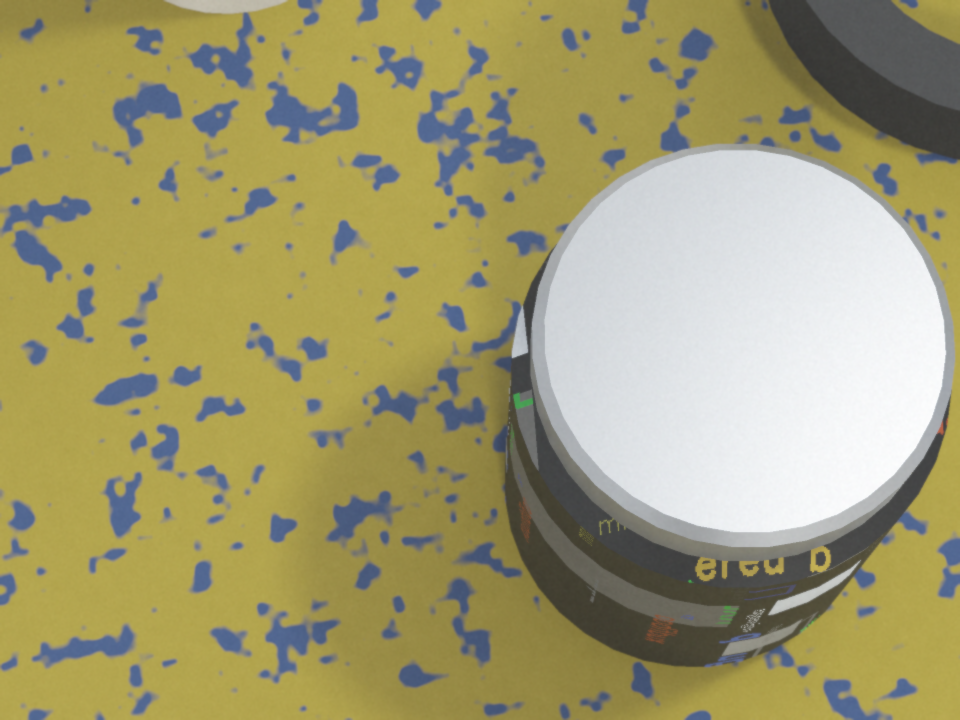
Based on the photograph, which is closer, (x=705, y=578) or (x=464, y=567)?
(x=705, y=578)

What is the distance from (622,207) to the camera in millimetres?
385

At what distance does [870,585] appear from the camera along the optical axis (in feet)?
1.558

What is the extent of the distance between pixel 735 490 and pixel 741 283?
1.38 inches

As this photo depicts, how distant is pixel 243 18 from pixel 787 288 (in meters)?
0.178

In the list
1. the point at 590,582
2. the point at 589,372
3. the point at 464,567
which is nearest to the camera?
the point at 589,372

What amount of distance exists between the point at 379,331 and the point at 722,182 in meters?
0.124

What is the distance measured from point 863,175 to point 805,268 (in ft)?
0.412

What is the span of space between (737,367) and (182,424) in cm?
15.0

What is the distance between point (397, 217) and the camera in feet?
1.634

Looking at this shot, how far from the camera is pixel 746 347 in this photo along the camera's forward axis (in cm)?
37.8

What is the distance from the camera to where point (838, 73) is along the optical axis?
496mm

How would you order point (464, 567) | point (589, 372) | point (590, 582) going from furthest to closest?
1. point (464, 567)
2. point (590, 582)
3. point (589, 372)

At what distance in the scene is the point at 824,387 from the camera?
376 mm

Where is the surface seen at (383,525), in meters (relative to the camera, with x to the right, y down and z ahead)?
(-0.020, 0.034, 0.478)

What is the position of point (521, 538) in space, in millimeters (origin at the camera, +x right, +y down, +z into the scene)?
(8, 35, 456)

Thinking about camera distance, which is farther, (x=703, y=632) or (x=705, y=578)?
(x=703, y=632)

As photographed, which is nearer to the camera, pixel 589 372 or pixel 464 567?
pixel 589 372

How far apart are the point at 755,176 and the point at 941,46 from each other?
0.379ft

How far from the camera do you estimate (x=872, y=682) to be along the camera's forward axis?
46.9 centimetres

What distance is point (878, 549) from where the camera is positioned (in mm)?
477

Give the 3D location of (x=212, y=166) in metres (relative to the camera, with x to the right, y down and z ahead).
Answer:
(-0.058, -0.042, 0.501)

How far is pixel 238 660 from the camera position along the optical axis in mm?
470
